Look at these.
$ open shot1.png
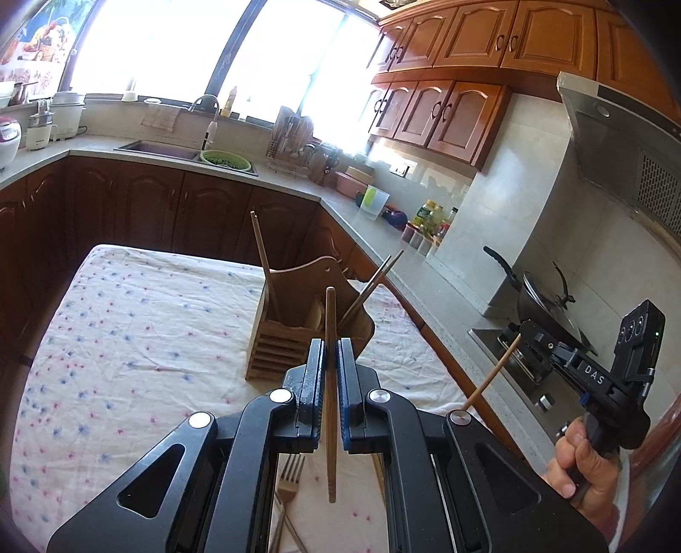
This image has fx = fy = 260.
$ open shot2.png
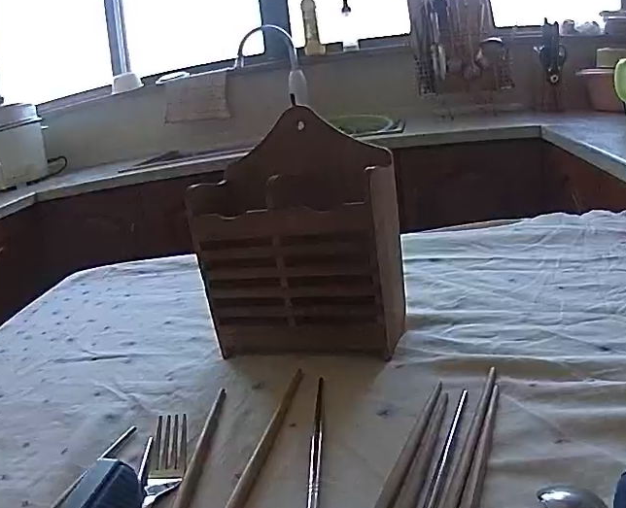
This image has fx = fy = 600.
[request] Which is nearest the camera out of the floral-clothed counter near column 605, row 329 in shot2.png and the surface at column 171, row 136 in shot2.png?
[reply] The floral-clothed counter near column 605, row 329 in shot2.png.
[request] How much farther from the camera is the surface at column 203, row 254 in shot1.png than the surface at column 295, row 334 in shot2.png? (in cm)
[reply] 86 cm.
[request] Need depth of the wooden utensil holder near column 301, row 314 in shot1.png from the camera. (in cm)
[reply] 36 cm.
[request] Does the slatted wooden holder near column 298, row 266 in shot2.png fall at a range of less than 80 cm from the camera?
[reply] Yes.
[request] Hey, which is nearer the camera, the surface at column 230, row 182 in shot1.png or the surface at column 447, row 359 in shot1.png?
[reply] The surface at column 447, row 359 in shot1.png.
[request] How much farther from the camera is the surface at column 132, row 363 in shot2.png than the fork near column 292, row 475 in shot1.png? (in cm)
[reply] 24 cm.
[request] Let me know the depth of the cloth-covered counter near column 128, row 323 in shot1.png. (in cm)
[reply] 32 cm.
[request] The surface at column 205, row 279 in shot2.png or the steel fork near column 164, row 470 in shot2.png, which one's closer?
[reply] The steel fork near column 164, row 470 in shot2.png.
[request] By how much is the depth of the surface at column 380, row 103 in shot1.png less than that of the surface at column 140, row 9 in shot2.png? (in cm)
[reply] 78 cm.
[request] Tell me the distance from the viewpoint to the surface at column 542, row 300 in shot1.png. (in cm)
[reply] 51 cm.
